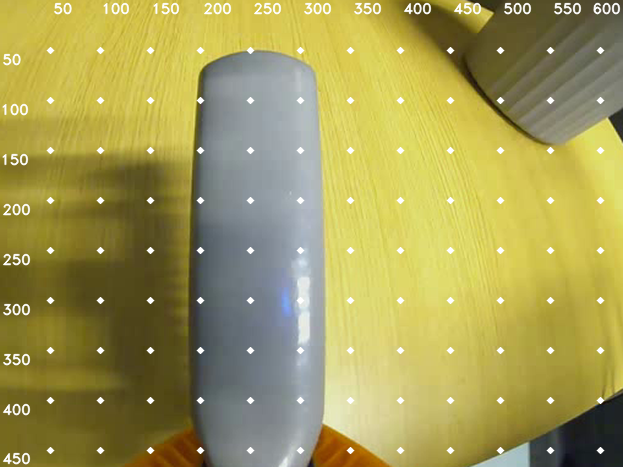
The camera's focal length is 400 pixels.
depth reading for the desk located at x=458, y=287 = 262 millimetres
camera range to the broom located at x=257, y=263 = 101 millimetres
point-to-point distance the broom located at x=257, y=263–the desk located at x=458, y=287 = 203 millimetres
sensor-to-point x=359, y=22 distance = 350 millimetres
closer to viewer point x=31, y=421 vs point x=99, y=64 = Point x=31, y=421
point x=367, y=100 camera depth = 301 millimetres
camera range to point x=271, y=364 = 95 millimetres
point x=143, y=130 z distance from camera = 221 millimetres
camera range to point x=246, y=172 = 106 millimetres
